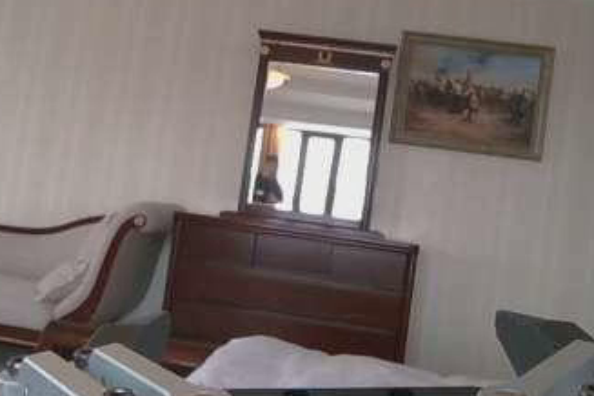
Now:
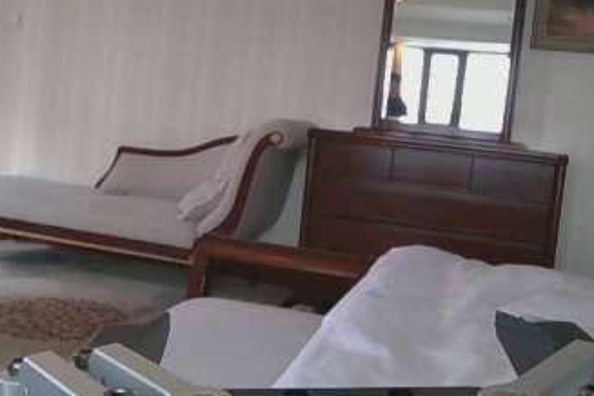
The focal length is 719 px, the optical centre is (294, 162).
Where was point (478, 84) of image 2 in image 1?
[341, 173]
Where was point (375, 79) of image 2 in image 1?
[243, 165]
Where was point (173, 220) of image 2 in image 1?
[30, 302]
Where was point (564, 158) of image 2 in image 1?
[415, 248]
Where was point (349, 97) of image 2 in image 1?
[217, 182]
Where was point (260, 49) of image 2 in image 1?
[132, 131]
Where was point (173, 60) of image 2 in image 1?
[42, 137]
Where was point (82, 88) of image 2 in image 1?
out of view
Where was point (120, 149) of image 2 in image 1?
out of view
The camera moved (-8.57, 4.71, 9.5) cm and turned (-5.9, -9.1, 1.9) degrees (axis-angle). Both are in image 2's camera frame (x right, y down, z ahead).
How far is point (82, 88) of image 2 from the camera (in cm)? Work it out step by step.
In image 1: out of view, so can't triangulate
Depth by eye ≈ 402.8 cm
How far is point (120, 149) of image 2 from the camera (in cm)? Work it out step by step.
In image 1: out of view, so can't triangulate
Depth by eye ≈ 391.6 cm
